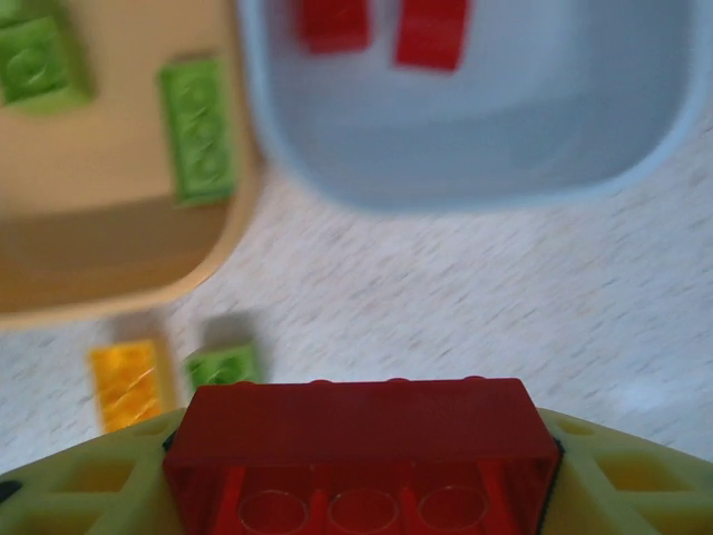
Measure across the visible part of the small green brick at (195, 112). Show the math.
Actual size ≈ 6.6 cm
Opposite edges: (190, 62), (206, 203)
Apparent size = sqrt((206 - 190)^2 + (203 - 62)^2) = 142 px
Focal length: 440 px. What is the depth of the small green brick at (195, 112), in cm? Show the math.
Distance = focal length * actual size / apparent size = 440 * 6.6 / 142 = 20.5 cm
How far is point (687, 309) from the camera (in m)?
0.229
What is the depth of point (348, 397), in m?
0.077
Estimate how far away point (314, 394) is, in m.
0.078
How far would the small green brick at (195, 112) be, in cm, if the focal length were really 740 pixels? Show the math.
Distance = focal length * actual size / apparent size = 740 * 6.6 / 142 = 34.4 cm
